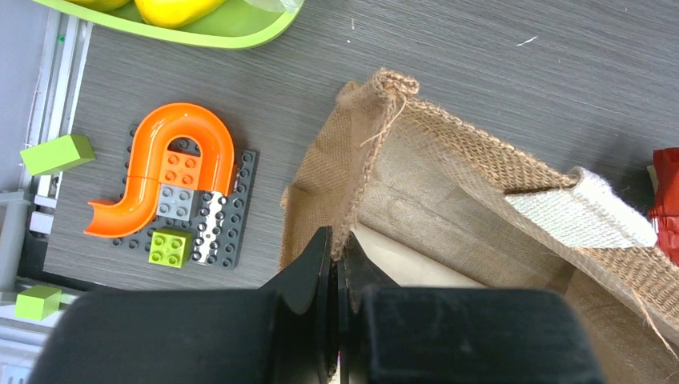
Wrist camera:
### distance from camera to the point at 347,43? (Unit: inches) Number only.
13.9

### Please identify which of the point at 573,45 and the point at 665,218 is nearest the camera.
point at 665,218

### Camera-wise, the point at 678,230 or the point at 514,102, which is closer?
point at 678,230

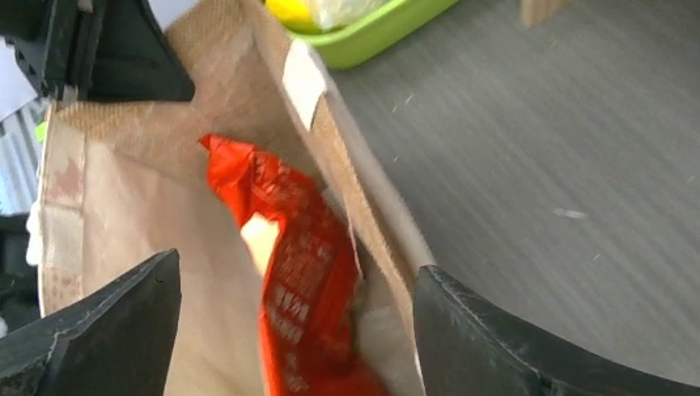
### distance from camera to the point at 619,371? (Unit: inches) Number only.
3.2

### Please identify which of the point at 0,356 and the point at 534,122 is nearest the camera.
point at 0,356

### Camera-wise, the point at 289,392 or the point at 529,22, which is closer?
point at 289,392

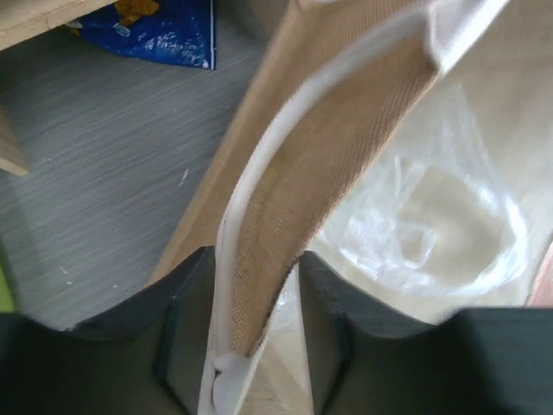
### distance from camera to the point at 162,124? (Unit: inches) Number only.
19.5

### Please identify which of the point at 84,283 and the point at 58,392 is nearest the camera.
point at 58,392

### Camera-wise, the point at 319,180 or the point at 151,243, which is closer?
point at 319,180

